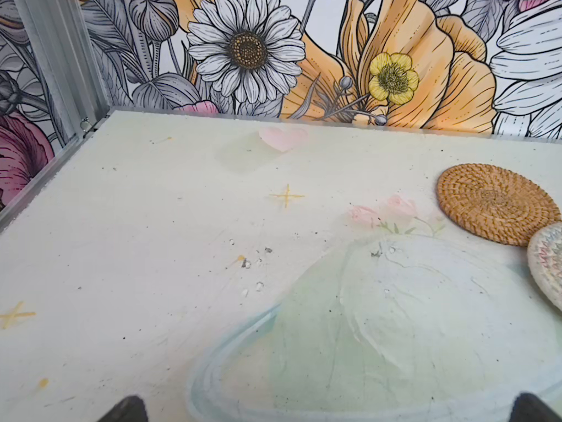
Input: Now determine: the point at (136, 49) or the rattan coaster @ (496, 203), which is farther from the camera? Answer in a sentence.
Output: Measured from the camera, the farther of the point at (136, 49) and the rattan coaster @ (496, 203) is the point at (136, 49).
Input: Which is closer to the camera if you compare the point at (300, 279) and the point at (219, 54)? Answer in a sentence.
Output: In the comparison between the point at (300, 279) and the point at (219, 54), the closer to the camera is the point at (300, 279).
Input: Between the point at (218, 20) and the point at (404, 302), which is at greater depth? Answer in a sentence.
Output: Of the point at (218, 20) and the point at (404, 302), the one farther from the camera is the point at (218, 20).
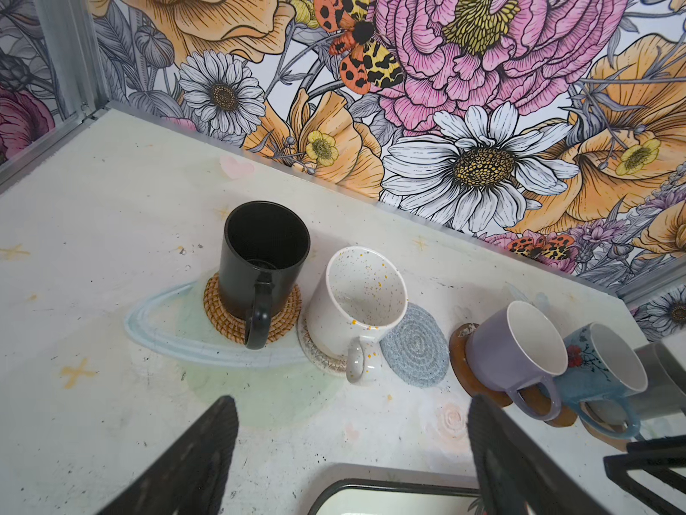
Input: Now determine: the point at (166, 454) or the cream woven coaster @ (314, 352), which is farther from the camera? Answer in a sentence.
Output: Measured from the camera, the farther of the point at (166, 454) and the cream woven coaster @ (314, 352) is the cream woven coaster @ (314, 352).
Input: Which is closer to the camera if you compare the point at (615, 277) and the point at (216, 389)? Answer in a sentence.
Output: In the comparison between the point at (615, 277) and the point at (216, 389), the closer to the camera is the point at (216, 389).
Input: Between the rattan coaster @ (221, 312) and the point at (575, 102), which is at greater depth? Answer in a sentence.
Output: Of the rattan coaster @ (221, 312) and the point at (575, 102), the one farther from the camera is the point at (575, 102).
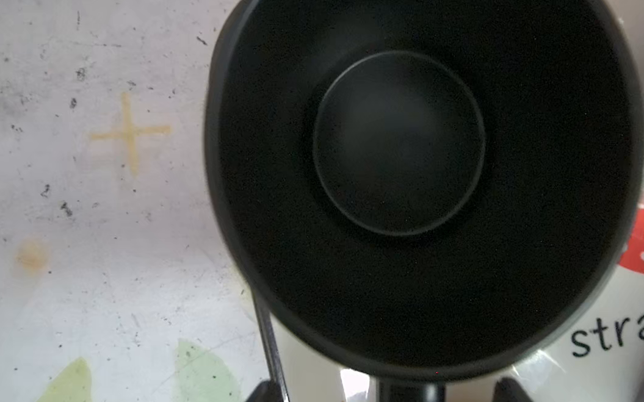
Input: Now determine: the point at (78, 156) or the point at (425, 401), which is farther from the camera? Answer in a sentence.
Output: Measured from the camera, the farther of the point at (78, 156) and the point at (425, 401) is the point at (78, 156).
Input: Which is closer to the camera if you compare the point at (566, 355) and the point at (24, 392)? Answer in a sentence.
Output: In the comparison between the point at (566, 355) and the point at (24, 392), the closer to the camera is the point at (566, 355).
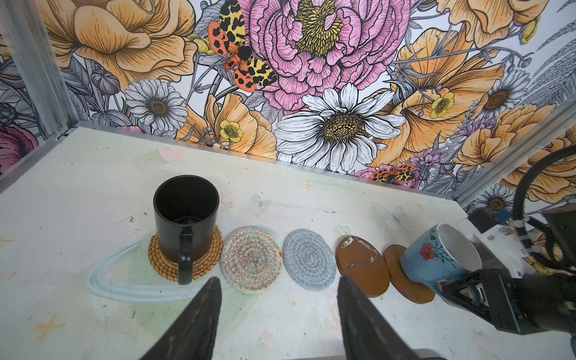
Input: Now determine: the tilted light-blue flowered mug @ (436, 259) or the round brown coaster @ (397, 269), which is farther from the camera? Answer in a sentence.
Output: Measured from the camera, the farther of the tilted light-blue flowered mug @ (436, 259) and the round brown coaster @ (397, 269) is the round brown coaster.
Input: Which is closer to the camera if you compare the point at (480, 219) and the point at (364, 168)? Answer in a sentence.
Output: In the comparison between the point at (480, 219) and the point at (364, 168), the closer to the camera is the point at (480, 219).
